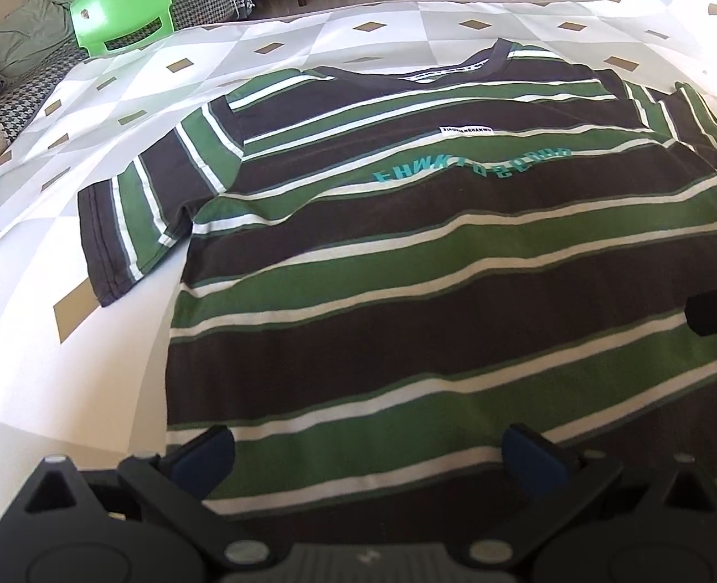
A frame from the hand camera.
The white patterned cloth @ (55, 184) is at a depth of 0.343 m.
The distance between the lens and point (254, 15) is 1.891 m.
Point (149, 266) is at a depth of 0.231 m.
